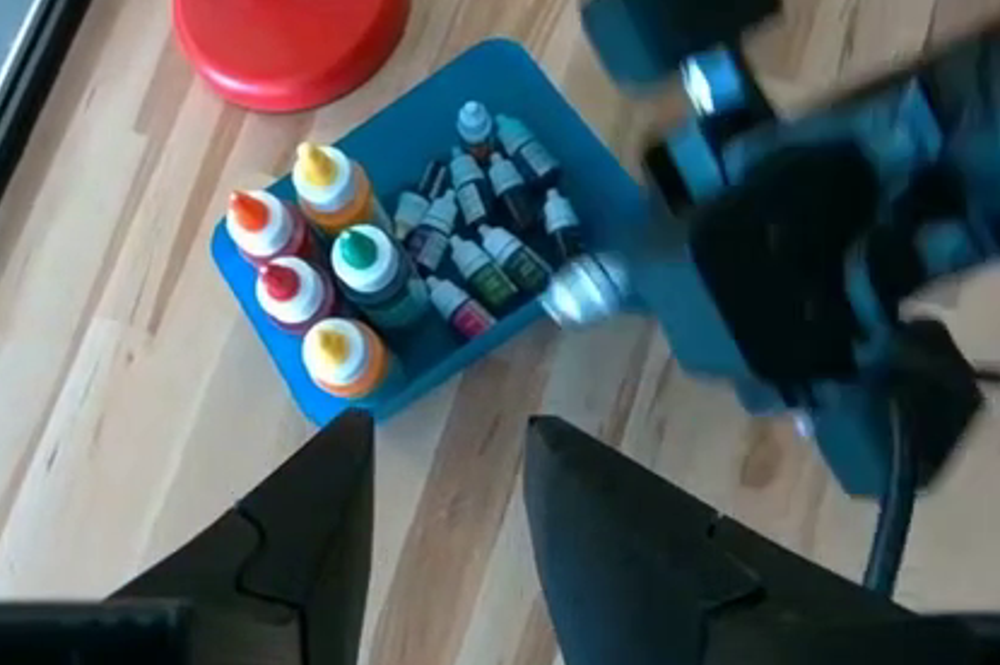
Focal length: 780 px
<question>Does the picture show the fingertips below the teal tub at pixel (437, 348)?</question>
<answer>yes</answer>
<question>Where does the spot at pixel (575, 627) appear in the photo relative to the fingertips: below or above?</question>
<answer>below</answer>
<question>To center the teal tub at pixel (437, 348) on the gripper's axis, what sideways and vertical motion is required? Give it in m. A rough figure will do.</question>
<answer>0.01 meters right, 0.10 meters down</answer>
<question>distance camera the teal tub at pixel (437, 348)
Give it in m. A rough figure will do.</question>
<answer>0.42 meters</answer>
